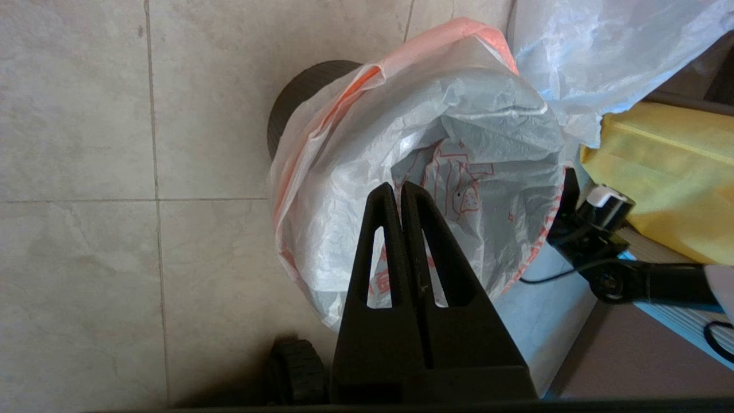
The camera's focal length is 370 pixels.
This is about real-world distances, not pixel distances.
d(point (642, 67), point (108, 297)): 78.9 centimetres
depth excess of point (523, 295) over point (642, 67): 45.6 centimetres
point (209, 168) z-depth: 47.7 centimetres
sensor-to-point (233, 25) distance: 41.9 centimetres
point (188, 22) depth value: 40.3 centimetres
